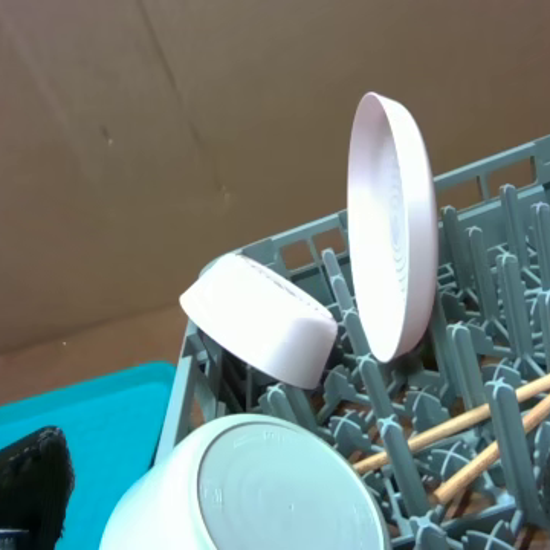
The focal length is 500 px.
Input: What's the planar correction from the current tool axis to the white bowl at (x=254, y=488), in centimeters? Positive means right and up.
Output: -2.0, -8.3
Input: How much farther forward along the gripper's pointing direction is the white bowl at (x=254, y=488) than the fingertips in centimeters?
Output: 6.7
